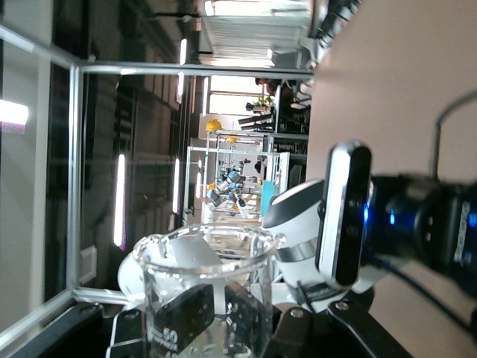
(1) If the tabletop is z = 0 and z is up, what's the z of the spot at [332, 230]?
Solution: Its height is 0.212 m.
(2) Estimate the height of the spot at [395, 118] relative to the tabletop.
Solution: Its height is 0.000 m.
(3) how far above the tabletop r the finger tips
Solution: The tips are 0.278 m up.
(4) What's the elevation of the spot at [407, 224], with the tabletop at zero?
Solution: Its height is 0.170 m.
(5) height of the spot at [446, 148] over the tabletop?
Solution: Its height is 0.000 m.
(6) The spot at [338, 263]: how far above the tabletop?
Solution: It's 0.208 m up.
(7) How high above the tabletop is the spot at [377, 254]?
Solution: It's 0.177 m up.
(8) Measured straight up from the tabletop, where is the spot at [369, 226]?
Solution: Its height is 0.186 m.
